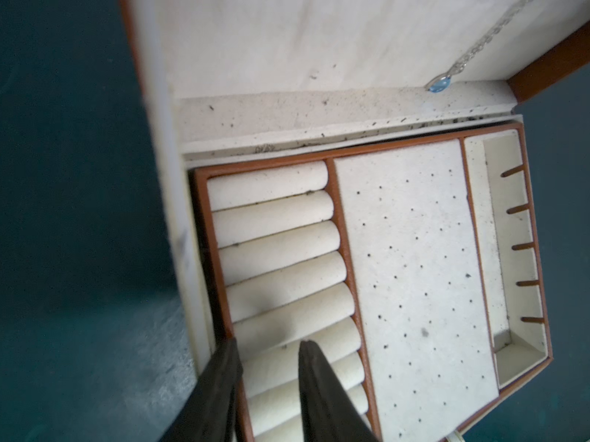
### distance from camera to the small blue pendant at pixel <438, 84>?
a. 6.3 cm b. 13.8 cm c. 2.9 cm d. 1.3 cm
b

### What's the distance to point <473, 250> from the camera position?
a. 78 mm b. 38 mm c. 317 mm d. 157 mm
d

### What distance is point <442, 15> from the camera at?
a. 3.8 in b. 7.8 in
a

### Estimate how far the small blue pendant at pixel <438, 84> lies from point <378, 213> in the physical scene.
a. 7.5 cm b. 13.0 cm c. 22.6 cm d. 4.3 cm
a

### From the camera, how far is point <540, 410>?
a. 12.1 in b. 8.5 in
a

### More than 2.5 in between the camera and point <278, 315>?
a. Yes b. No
a

